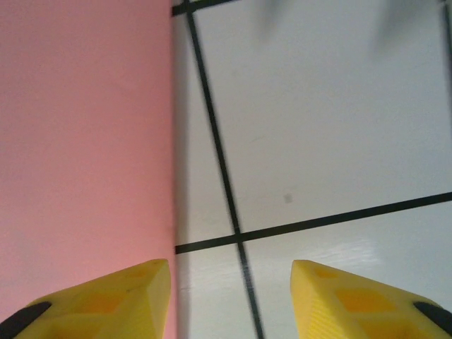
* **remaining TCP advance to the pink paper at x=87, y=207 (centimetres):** 4
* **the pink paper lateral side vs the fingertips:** left
